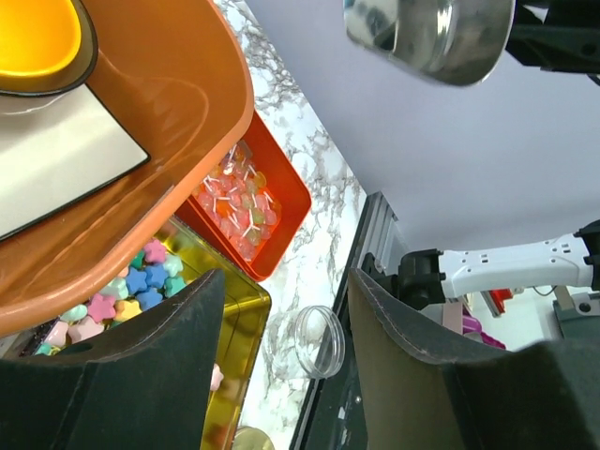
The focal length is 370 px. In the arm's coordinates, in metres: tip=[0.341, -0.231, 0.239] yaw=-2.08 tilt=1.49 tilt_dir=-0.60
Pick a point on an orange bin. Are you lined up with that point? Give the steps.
Orange bin: at (288, 189)
Where the gripper would land, going straight down: (60, 361)
Offset right in the picture: about 0.199 m
Offset up in the picture: about 0.265 m
Picture right, in the arm's axes = (cos(yaw), sin(yaw)) = (cos(-2.08), sin(-2.08)) = (-0.487, -0.873)
Picture up, in the arm's axes = (-sin(yaw), cos(yaw)) = (0.873, -0.487)
Move = offset right * picture right + offset up * picture up = 0.199 * (-0.487, -0.873) + 0.265 * (0.873, -0.487) = (0.134, -0.303) m
New position = tip + move = (0.341, -0.231) + (0.134, -0.303) = (0.475, -0.534) m
Distance to move = sqrt(0.134^2 + (-0.303)^2) = 0.331 m
Lined up (within 0.02 m)? 0.331 >= 0.02, so no
